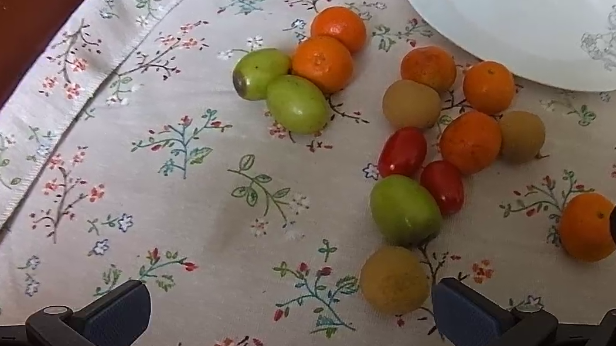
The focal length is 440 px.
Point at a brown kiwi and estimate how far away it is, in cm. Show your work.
Location: (394, 280)
Opposite edges: (362, 293), (423, 268)
Size in pixels = √((423 − 362)² + (293 − 268)²) = 66 px
Actual size ≈ 2.7 cm
Depth = focal length × actual size ÷ size in pixels = 440 × 2.7 ÷ 66 = 18.0 cm
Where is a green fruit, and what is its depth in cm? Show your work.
Location: (405, 209)
Opposite edges: (388, 175), (421, 244)
Size in pixels = √((421 − 388)² + (244 − 175)²) = 76 px
Actual size ≈ 3.4 cm
Depth = focal length × actual size ÷ size in pixels = 440 × 3.4 ÷ 76 = 19.7 cm
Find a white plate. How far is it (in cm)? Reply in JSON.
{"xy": [521, 8], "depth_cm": 28.0}
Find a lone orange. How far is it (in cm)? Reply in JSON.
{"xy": [589, 226], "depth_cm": 16.8}
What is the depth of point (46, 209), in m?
0.229
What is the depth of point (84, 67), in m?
0.263
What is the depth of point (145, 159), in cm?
23.8
